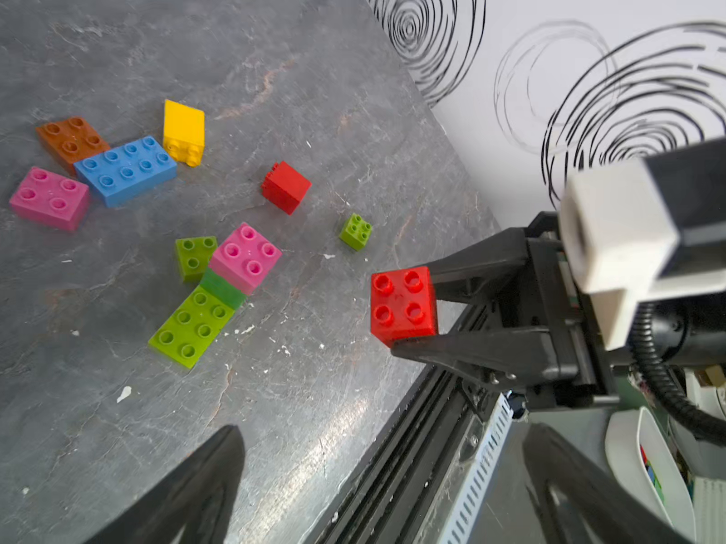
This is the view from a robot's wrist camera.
Question: Estimate the gripper-frame move that brings the fingertips to the blue brick at x=125, y=170. [inches]
Answer: left: 8.5 inches, up: 1.7 inches, forward: 8.0 inches

Question: How far to the side of the end effector does the long lime brick at x=191, y=328 lie? [inches]
Answer: left: 5.4 inches

Question: Gripper fingertips — closer to the pink brick at x=49, y=198 or the small lime brick at x=193, y=256?
Answer: the small lime brick

Question: Need to align with the yellow brick at x=183, y=132: what's my horizontal and vertical correction? [inches]
Answer: left: 7.3 inches, up: 2.7 inches

Question: On the wrist camera, does the arm need to shift up or down to be pointed dead at the loose red brick at x=286, y=187?
Answer: up

Question: At what distance from the camera does the orange brick at x=72, y=139 appear? [inches]
Answer: 9.6 inches

